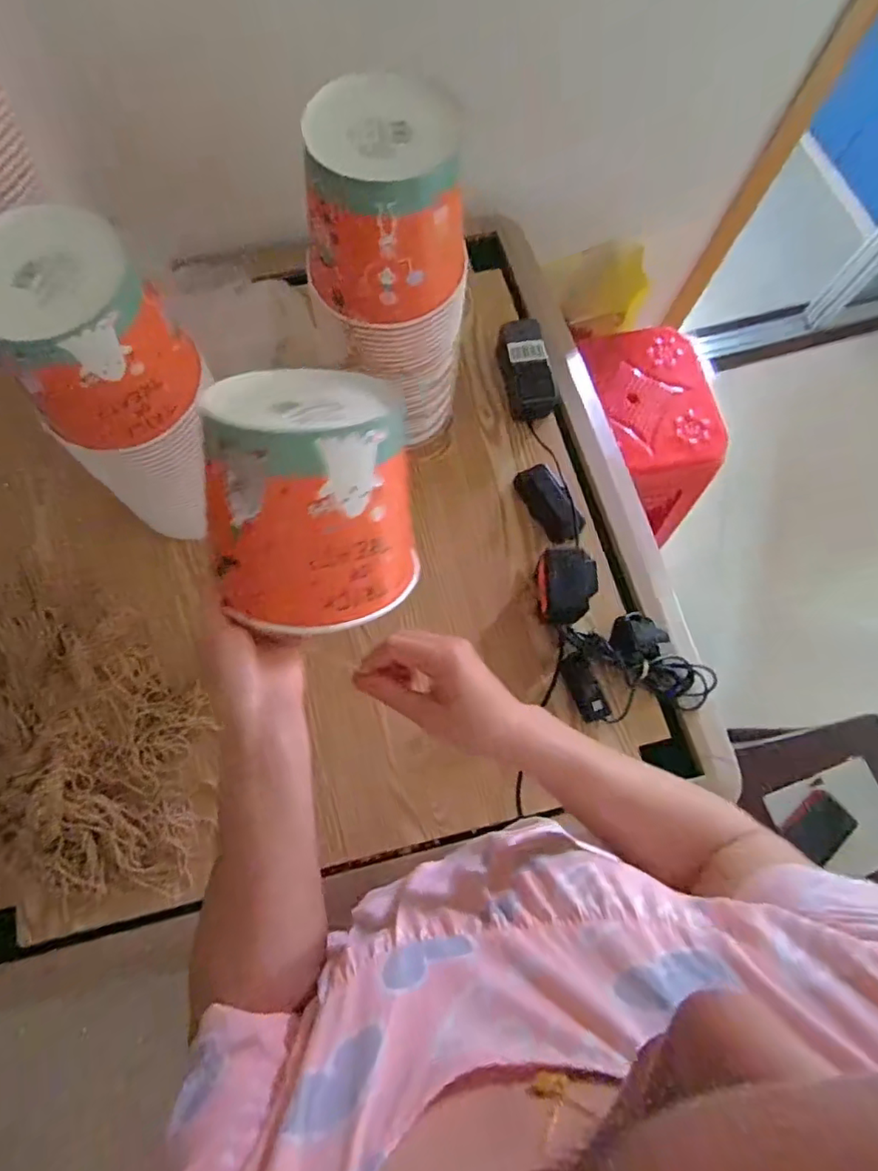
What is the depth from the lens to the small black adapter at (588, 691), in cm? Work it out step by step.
Edge pixels: (568, 654), (599, 722)
Physical size across the view ≈ 8.8 cm
Apparent size = √((599 - 568)² + (722 - 654)²) = 75 px
Focal length ≈ 570 px
Distance from the camera = focal length × physical size / apparent size = 570 × 8.8 / 75 = 66.9 cm
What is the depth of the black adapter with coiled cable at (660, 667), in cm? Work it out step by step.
Edge pixels: (612, 625), (705, 702)
Physical size across the view ≈ 14.4 cm
Apparent size = √((705 - 612)² + (702 - 625)²) = 121 px
Distance from the camera = focal length × physical size / apparent size = 570 × 14.4 / 121 = 67.8 cm
